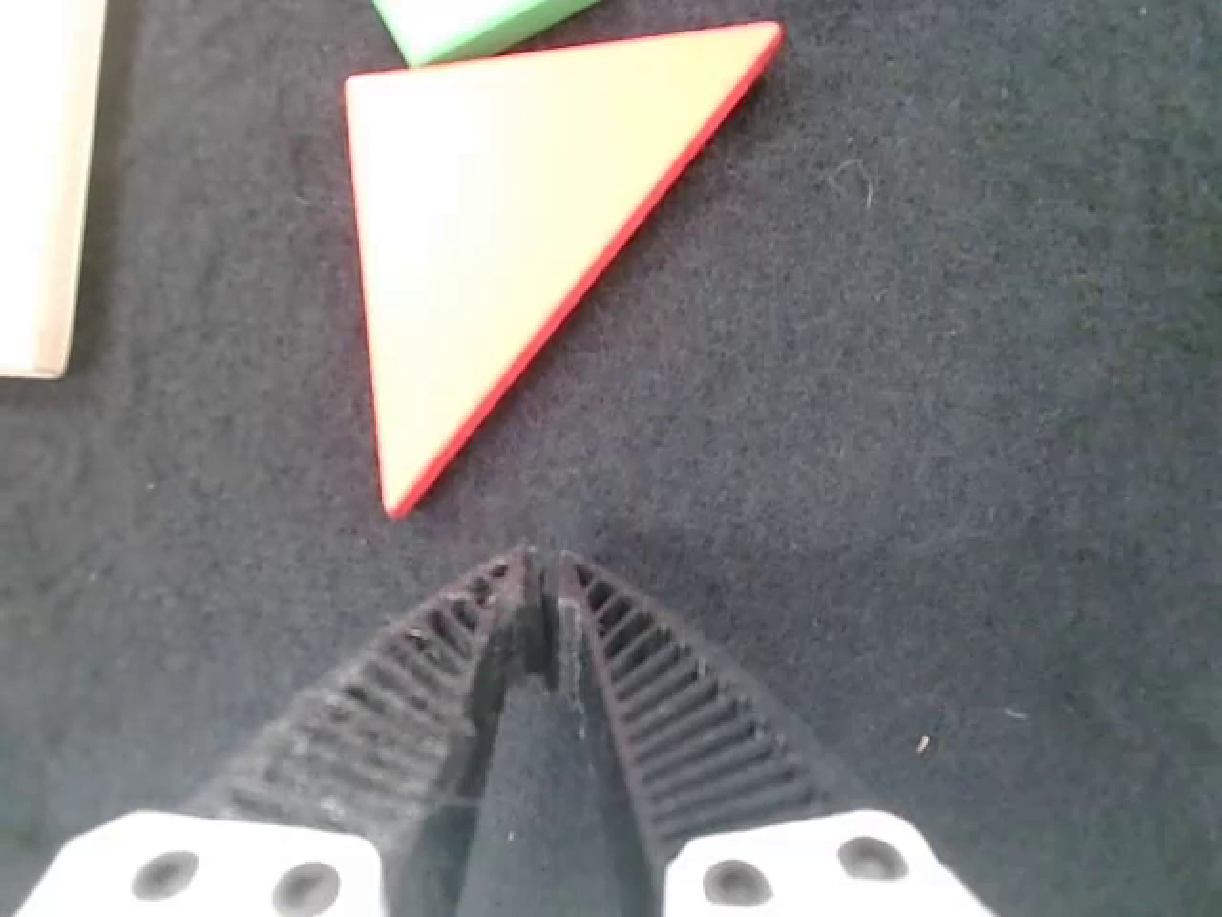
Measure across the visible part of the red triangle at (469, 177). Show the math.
Real span ~ 4.9 cm
Edges: (348, 79), (596, 279)
Apparent span = sqrt((596 - 348)**2 + (279 - 79)**2) = 319 px
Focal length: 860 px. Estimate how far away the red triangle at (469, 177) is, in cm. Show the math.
Distance from the camera = focal length * real span / apparent span = 860 * 4.9 / 319 = 13.2 cm
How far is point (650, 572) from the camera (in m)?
0.138
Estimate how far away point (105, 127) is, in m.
0.143
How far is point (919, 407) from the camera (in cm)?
13.8
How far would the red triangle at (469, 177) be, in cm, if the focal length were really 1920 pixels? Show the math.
Distance from the camera = focal length * real span / apparent span = 1920 * 4.9 / 319 = 29.5 cm
